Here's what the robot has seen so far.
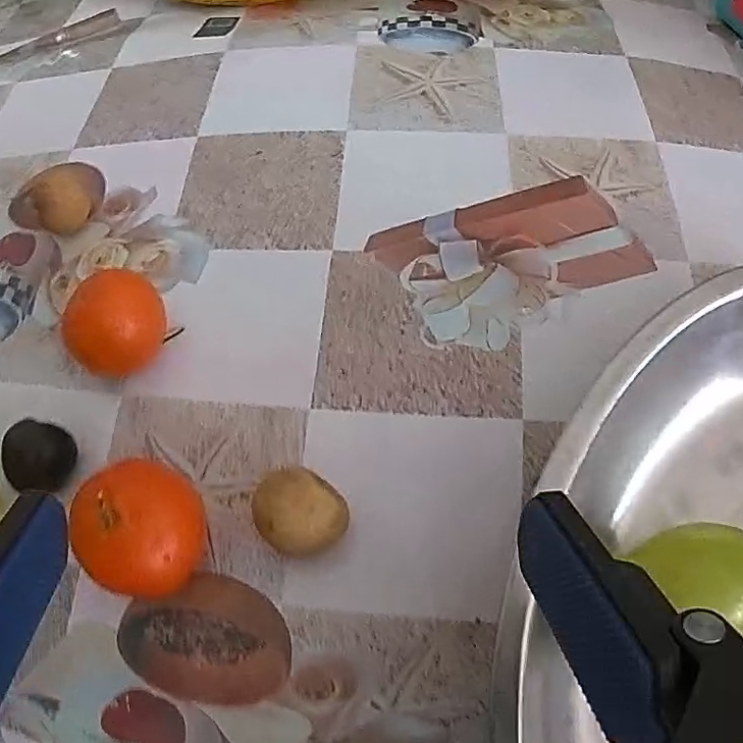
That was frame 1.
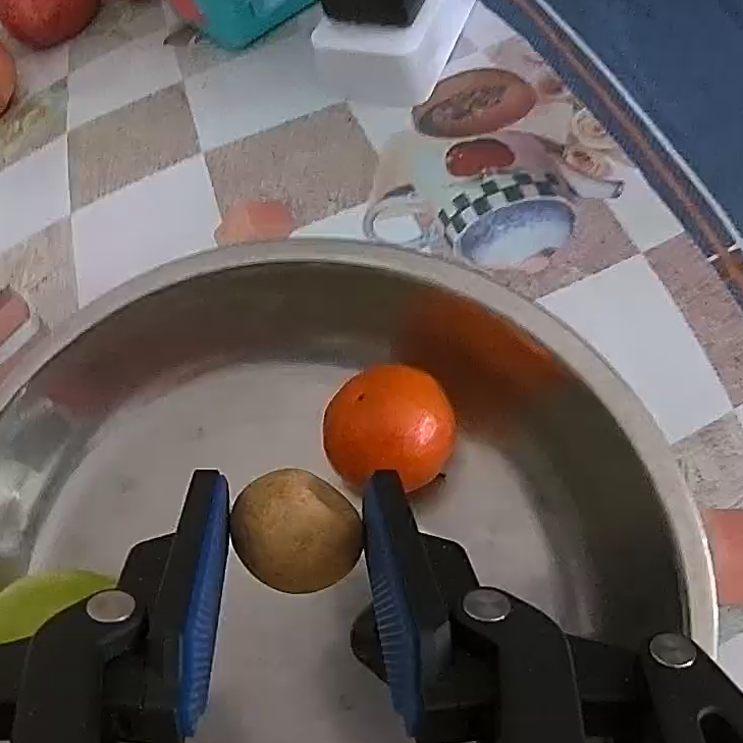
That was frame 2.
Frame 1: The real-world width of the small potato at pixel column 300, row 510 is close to 3 cm.
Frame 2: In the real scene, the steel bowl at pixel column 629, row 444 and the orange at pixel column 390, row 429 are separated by 6 cm, point to point.
